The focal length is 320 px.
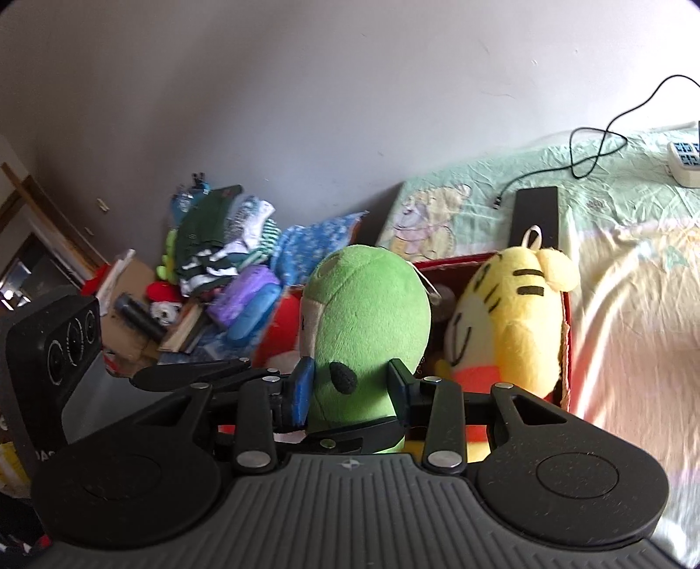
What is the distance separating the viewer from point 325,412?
0.15 metres

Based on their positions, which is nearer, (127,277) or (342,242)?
(342,242)

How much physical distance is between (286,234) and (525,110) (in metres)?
0.65

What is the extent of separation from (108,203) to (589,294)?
2098mm

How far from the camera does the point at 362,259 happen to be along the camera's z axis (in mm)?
152

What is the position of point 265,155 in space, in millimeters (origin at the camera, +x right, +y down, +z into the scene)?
(-239, -343, 828)

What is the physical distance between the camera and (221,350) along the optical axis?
23.68 inches

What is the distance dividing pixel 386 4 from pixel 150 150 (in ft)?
3.26

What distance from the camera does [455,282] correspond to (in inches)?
10.91

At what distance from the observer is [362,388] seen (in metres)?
0.15

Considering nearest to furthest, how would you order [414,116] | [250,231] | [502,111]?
[502,111] < [414,116] < [250,231]

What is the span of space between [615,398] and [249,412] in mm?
318

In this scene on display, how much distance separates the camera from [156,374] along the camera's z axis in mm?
161

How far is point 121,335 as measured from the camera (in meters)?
1.01

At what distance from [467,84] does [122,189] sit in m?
1.59

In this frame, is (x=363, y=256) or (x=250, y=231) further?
(x=250, y=231)

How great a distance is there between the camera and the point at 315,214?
0.95 meters

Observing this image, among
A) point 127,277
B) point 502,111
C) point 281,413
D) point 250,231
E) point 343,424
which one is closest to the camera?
point 281,413

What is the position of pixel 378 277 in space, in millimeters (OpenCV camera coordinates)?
(12, -1, 148)

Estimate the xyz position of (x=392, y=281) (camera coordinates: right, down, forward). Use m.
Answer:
(0.019, 0.001, 0.150)

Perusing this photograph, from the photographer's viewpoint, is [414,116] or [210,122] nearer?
[414,116]

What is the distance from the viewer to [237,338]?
59.3cm

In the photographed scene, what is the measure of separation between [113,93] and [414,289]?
129.1cm
